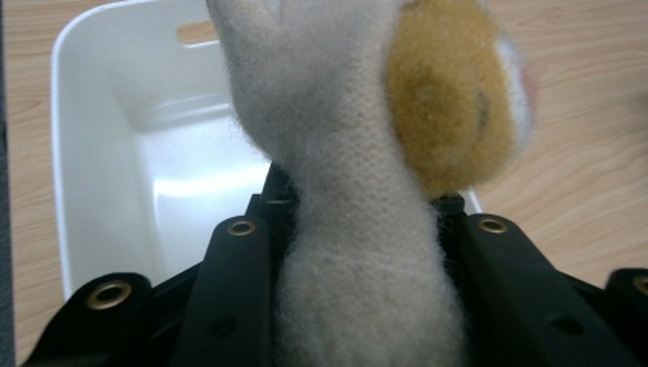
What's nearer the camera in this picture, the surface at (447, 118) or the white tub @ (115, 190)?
The surface at (447, 118).

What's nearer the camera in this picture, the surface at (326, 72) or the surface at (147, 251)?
The surface at (326, 72).

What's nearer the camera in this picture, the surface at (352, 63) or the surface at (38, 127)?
The surface at (352, 63).

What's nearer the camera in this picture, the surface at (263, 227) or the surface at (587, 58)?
The surface at (263, 227).

